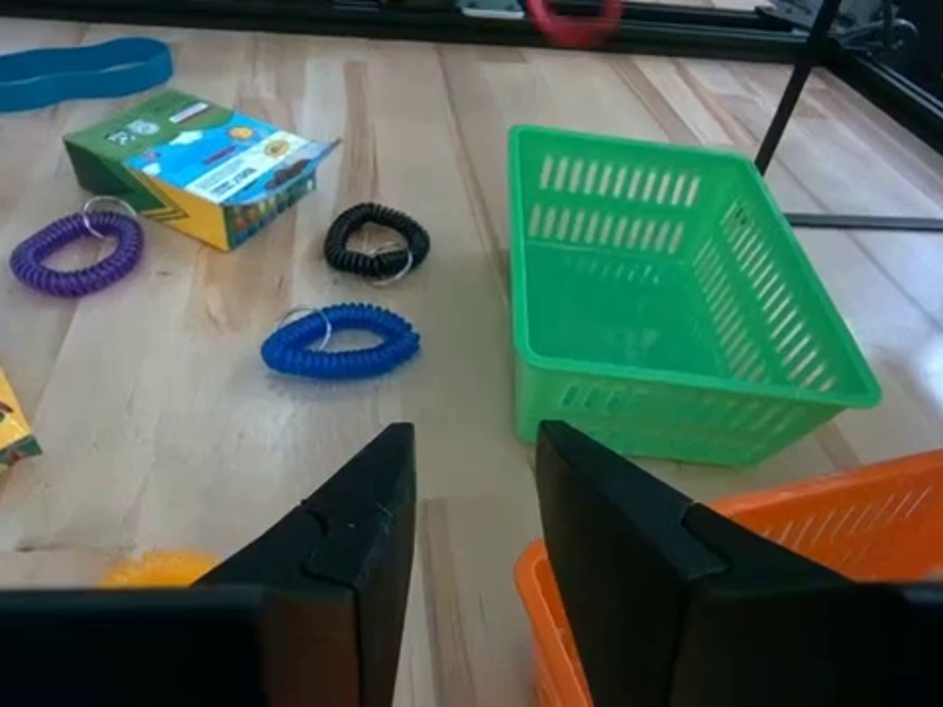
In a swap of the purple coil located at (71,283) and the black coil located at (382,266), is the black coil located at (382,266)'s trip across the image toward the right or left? left
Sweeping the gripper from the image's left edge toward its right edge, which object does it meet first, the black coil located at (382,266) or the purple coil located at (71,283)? the purple coil
